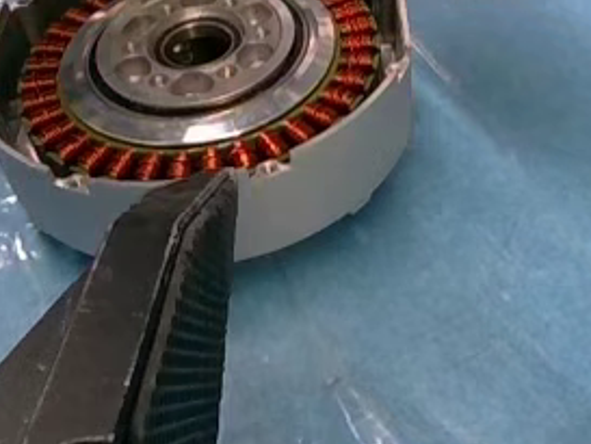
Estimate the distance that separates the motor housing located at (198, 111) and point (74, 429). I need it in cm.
Looks like 11.5cm.

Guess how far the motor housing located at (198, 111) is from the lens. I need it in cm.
It's 17.4cm away.

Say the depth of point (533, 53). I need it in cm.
It's about 22.1cm away.

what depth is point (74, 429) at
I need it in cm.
Maybe 6.5cm.

